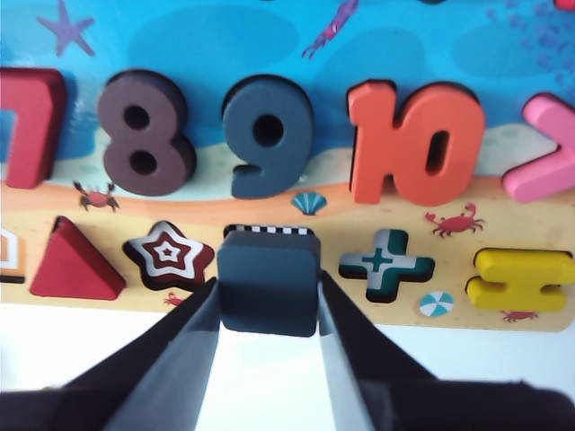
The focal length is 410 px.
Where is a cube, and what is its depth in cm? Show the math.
Pixel: (268, 277)
Endpoints: (217, 278), (318, 282)
Apparent span = sqrt((318 - 217)^2 + (282 - 278)^2) = 101 px
True span ≈ 2.9 cm
Distance from the camera = focal length * true span / apparent span = 410 * 2.9 / 101 = 11.8 cm
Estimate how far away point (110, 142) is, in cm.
12.7
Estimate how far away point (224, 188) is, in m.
0.142
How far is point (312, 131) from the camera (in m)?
0.123
